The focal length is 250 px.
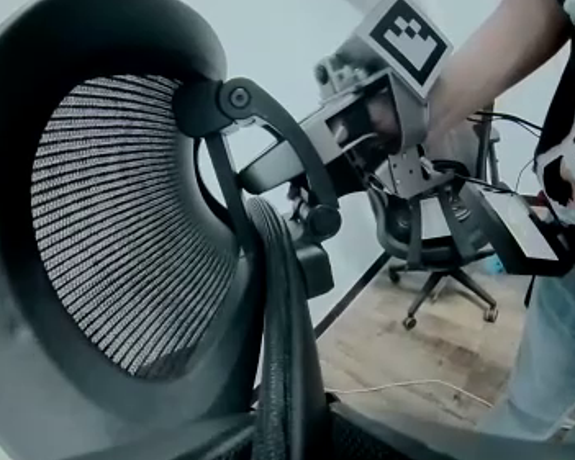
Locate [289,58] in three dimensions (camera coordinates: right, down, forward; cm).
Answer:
(0.4, -86.2, 116.6)

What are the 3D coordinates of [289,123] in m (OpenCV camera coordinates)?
(0.001, -0.072, 0.166)

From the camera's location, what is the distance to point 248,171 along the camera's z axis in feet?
0.612

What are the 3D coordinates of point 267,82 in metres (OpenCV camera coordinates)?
(-0.091, -0.687, 1.112)

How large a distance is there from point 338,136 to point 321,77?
0.071m

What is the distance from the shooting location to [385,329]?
3.742 ft

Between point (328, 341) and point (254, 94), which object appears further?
point (328, 341)

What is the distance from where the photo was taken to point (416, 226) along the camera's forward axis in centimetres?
84.6

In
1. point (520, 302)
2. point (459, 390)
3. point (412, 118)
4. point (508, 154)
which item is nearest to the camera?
point (412, 118)

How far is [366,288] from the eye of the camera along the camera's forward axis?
147.3cm

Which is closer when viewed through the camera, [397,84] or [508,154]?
[397,84]

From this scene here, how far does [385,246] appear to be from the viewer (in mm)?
990

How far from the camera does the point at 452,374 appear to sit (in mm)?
772

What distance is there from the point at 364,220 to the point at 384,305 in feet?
1.743

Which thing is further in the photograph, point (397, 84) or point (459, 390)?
point (459, 390)

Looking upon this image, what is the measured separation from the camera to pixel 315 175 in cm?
17.2

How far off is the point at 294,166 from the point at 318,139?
0.027m

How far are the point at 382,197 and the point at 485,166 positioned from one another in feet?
1.256

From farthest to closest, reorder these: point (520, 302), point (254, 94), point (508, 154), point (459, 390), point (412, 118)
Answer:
point (508, 154), point (520, 302), point (459, 390), point (412, 118), point (254, 94)

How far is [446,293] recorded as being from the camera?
1.137m

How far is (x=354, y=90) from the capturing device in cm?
18.0

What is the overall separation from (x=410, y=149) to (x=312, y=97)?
120.8 centimetres

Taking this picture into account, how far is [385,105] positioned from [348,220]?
4.193 feet
